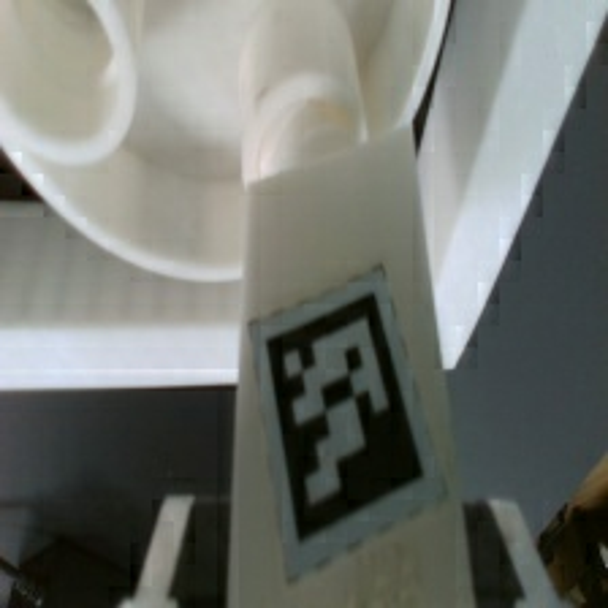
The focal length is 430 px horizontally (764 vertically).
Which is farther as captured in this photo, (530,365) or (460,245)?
(530,365)

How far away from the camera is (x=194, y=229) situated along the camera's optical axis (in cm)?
13.3

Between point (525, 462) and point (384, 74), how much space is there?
223 millimetres

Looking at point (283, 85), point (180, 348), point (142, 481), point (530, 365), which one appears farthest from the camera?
point (142, 481)

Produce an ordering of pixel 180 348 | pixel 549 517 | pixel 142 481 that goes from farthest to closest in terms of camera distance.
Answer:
pixel 549 517, pixel 142 481, pixel 180 348

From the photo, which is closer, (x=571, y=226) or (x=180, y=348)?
(x=180, y=348)

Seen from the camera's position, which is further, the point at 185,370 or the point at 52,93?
the point at 185,370

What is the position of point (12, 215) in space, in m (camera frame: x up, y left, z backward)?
(0.015, 0.097, -0.141)

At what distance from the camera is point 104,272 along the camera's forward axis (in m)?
0.138

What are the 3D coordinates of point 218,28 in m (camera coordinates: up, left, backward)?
(0.042, 0.024, -0.117)

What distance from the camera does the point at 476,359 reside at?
21.8 centimetres

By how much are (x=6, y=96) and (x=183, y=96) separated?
0.045 metres

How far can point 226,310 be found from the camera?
13.8 cm

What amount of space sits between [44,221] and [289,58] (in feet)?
0.314

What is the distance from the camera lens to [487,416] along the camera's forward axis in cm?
24.8

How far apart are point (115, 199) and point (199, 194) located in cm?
2.5

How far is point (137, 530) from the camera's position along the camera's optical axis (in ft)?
0.919

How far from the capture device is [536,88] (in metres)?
0.106

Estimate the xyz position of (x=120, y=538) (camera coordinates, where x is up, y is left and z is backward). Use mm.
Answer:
(-89, 123, -283)

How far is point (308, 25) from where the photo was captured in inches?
4.27

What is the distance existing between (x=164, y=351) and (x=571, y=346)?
200 millimetres

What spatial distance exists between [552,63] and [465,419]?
164 mm

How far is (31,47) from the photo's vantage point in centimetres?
9.7
